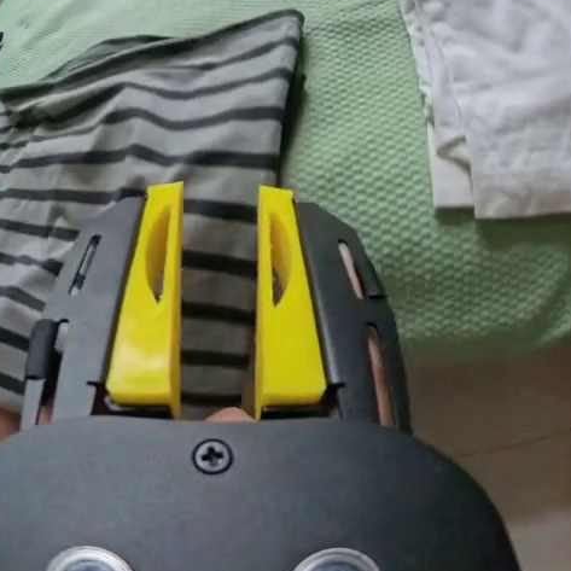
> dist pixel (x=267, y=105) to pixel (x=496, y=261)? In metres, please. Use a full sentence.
Pixel (x=267, y=105) and pixel (x=496, y=261) are 0.187 m apart.
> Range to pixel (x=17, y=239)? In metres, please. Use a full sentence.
Along the camera's viewing axis, pixel (x=17, y=239) is 0.260 m out.
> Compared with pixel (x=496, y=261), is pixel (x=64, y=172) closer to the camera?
no
